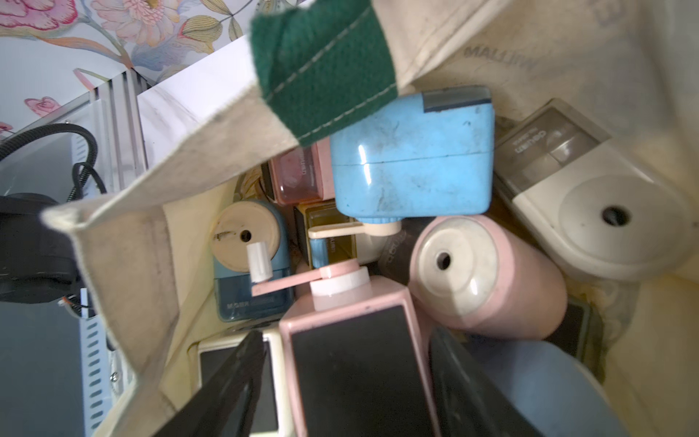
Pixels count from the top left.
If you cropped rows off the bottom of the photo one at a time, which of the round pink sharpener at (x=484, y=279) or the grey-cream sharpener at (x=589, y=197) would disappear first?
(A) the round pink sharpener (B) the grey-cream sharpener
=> (A)
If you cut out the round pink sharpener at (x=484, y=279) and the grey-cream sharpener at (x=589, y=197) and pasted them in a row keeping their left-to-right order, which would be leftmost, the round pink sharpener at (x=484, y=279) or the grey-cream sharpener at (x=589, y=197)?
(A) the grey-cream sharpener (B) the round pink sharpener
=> (B)
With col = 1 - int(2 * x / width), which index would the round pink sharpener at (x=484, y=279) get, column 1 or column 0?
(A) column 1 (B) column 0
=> (B)
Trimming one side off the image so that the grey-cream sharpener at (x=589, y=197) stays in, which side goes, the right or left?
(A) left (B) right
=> (A)
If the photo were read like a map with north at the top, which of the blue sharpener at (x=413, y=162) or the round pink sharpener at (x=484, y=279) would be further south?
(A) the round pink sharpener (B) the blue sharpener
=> (A)
